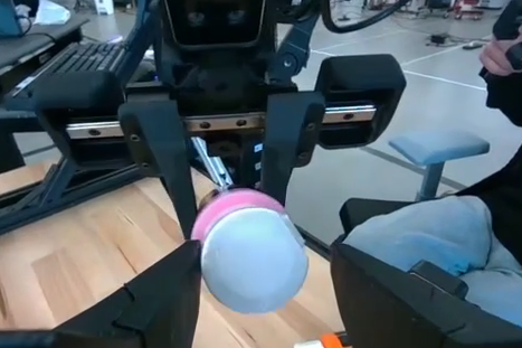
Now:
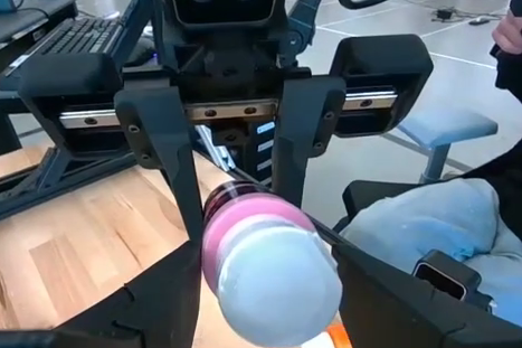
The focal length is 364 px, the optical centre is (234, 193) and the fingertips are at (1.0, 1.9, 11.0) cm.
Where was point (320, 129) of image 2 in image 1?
[302, 139]
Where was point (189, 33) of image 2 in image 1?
[185, 53]
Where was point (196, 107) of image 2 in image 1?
[192, 120]
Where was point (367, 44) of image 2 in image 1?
[345, 63]
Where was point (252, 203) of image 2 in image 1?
[238, 195]
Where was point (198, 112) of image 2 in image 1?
[194, 124]
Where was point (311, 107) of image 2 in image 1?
[293, 119]
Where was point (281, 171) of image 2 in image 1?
[267, 176]
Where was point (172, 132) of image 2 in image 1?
[170, 140]
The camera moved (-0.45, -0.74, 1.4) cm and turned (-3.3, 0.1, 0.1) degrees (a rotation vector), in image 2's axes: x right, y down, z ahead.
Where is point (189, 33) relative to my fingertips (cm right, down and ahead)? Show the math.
Same point in image 1: (185, 53)
Lens distortion: small
Corrected for the turn = (185, 53) rotated by (3.3, -0.1, -0.1) degrees = (183, 28)
Shift in x = 183 - 189 = -6 px, too small to triangulate
Depth ≈ 16.4 cm
Right of the camera = (x - centre x) * depth / focal length = (189 - 234) * 16.4 / 364 = -2.0 cm
Down from the camera = (y - centre y) * depth / focal length = (33 - 193) * 16.4 / 364 = -7.2 cm
From the fingertips = (right, down, depth) - fingertips = (-2.0, -7.2, 16.4) - (1.0, 1.9, 11.0) = (-3.0, -9.1, 5.4) cm
Between the fingers? no
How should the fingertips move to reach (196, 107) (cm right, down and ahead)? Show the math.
Same point in image 1: (192, 120)
Lens distortion: small
Corrected for the turn = (192, 120) rotated by (3.3, -0.1, -0.1) degrees = (191, 98)
Shift in y = 98 - 107 = -9 px, too small to triangulate
Depth ≈ 17.7 cm
Right of the camera = (x - centre x) * depth / focal length = (196 - 234) * 17.7 / 364 = -1.8 cm
Down from the camera = (y - centre y) * depth / focal length = (107 - 193) * 17.7 / 364 = -4.2 cm
From the fingertips = (right, down, depth) - fingertips = (-1.8, -4.2, 17.7) - (1.0, 1.9, 11.0) = (-2.8, -6.1, 6.7) cm
Between the fingers? no
